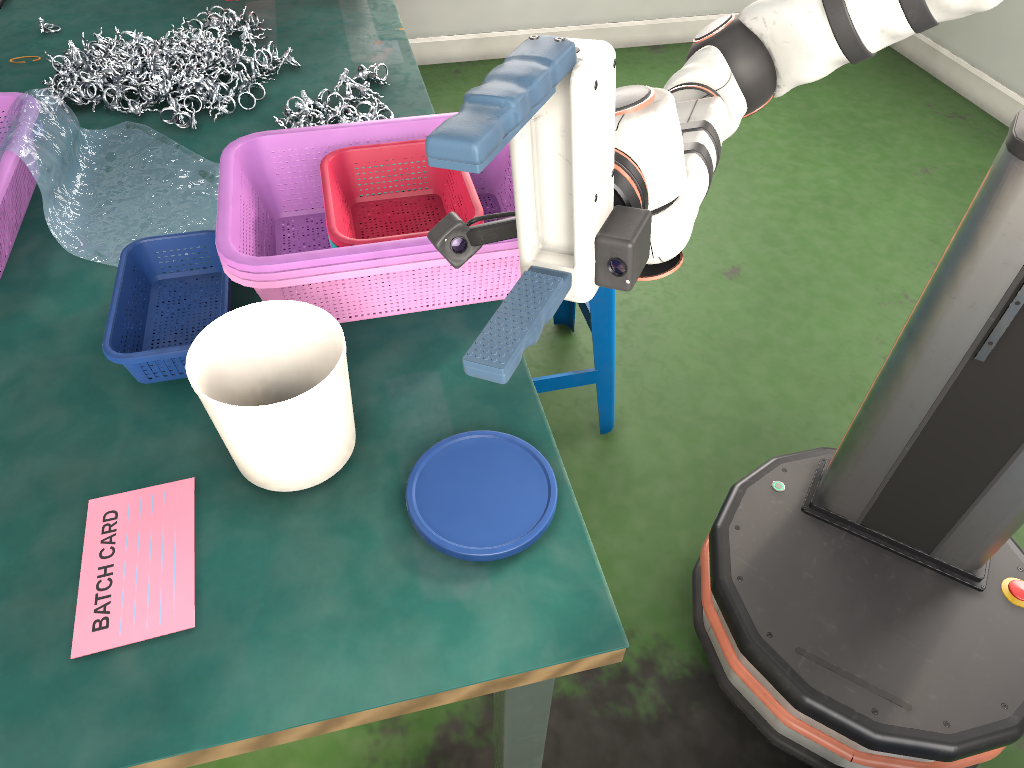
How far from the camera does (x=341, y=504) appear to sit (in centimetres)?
55.3

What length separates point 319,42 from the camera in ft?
3.77

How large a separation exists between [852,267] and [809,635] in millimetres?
1302

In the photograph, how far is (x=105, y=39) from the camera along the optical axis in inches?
41.73

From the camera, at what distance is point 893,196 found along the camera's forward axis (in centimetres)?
225.4

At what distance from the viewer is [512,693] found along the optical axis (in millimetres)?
547

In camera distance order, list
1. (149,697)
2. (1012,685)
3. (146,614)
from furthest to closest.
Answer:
(1012,685) > (146,614) > (149,697)

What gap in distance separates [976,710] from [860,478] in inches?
12.84

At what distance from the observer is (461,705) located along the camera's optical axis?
3.868 feet

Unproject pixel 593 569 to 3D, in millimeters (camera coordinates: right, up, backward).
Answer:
(58, -133, -519)

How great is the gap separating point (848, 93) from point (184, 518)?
2935 millimetres

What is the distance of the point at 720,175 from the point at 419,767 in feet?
6.31

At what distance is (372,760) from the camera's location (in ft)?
3.68

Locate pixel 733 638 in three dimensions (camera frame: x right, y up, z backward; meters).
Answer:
(0.320, -0.367, -1.046)

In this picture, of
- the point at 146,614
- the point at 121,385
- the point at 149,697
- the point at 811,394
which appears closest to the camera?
the point at 149,697

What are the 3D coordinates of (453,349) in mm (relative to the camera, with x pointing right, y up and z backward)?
(-54, 32, -672)

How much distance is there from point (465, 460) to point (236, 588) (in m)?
0.19

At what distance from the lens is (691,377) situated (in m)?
1.70

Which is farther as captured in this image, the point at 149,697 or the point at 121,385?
the point at 121,385

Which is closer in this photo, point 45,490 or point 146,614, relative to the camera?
point 146,614

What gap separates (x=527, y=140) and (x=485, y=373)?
0.12 m

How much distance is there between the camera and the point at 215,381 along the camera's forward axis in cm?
55.0

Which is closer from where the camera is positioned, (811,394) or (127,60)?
(127,60)
